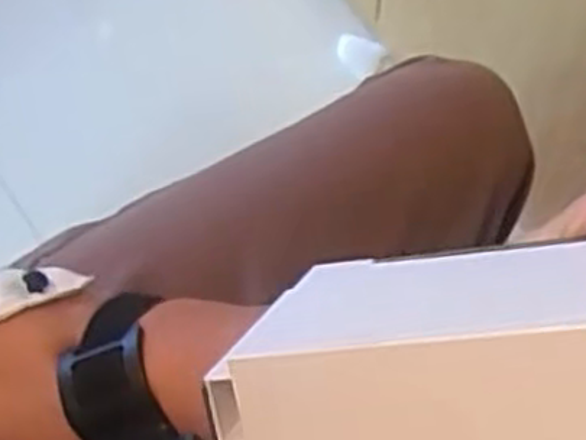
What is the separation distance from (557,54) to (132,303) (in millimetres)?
483

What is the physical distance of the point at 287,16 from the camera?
3.990 feet

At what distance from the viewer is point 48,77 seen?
48.35 inches

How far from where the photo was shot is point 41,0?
124.3 centimetres

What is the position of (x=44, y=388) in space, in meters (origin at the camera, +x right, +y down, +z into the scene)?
(-0.097, 0.066, 0.374)

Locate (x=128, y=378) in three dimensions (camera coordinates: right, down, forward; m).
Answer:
(-0.062, 0.059, 0.359)

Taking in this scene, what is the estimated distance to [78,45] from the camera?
123.3 centimetres

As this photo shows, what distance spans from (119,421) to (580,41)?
49.9 cm

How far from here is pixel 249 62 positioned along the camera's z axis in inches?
47.66

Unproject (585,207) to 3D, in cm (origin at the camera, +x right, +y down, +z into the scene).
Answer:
(8.9, -0.4, 29.5)

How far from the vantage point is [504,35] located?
823mm

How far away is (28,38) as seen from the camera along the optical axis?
48.59 inches

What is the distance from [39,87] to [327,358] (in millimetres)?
1059

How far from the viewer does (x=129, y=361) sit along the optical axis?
0.361 meters

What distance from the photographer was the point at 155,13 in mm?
1233
